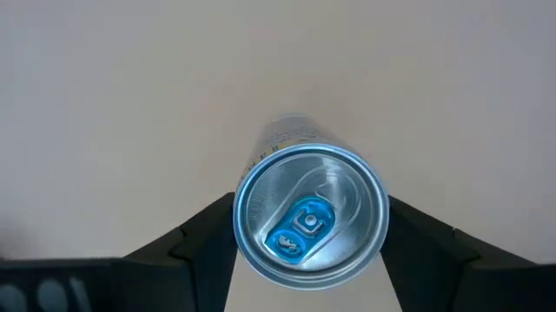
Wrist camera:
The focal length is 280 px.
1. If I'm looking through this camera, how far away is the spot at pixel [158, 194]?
approximately 277mm
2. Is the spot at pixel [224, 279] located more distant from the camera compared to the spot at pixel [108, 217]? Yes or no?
no
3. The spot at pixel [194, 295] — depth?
approximately 63mm
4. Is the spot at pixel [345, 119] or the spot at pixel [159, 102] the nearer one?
the spot at pixel [345, 119]
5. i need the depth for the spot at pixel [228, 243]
approximately 87mm
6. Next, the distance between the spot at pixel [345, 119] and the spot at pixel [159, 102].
approximately 178mm
